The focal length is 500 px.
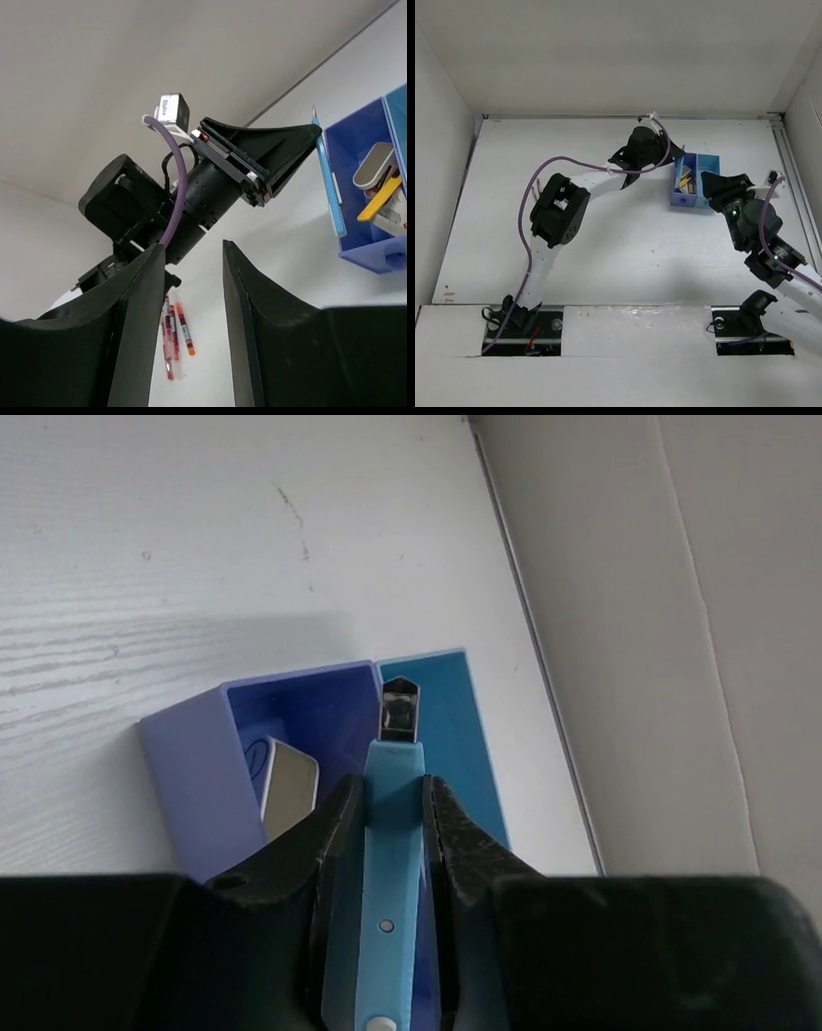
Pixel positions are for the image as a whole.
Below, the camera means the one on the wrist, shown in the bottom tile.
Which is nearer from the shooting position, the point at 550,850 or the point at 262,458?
the point at 262,458

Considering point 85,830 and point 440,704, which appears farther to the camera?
point 440,704

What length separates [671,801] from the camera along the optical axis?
54.4 cm

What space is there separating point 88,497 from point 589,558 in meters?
0.447

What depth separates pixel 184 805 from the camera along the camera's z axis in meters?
0.191

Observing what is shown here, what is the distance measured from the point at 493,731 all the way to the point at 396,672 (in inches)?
7.45

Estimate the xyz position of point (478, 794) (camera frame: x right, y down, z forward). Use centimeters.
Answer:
(3.6, 3.6, 28.1)

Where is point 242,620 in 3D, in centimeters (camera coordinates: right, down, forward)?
(-8.6, -5.4, 24.9)

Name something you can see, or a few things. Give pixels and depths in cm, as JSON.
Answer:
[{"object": "box", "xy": [193, 774], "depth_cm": 18.0}, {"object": "light blue pen", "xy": [380, 928], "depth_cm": 14.7}]

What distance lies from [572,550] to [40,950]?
56.1cm

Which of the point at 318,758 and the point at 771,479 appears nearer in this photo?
the point at 318,758

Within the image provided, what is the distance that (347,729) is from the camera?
0.228 m

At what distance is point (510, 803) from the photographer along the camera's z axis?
42.2 centimetres

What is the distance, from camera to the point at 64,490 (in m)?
0.196

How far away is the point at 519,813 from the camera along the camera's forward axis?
43.1 centimetres

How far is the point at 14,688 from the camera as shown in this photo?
174mm

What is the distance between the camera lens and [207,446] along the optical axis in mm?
249

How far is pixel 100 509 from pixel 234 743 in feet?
0.423
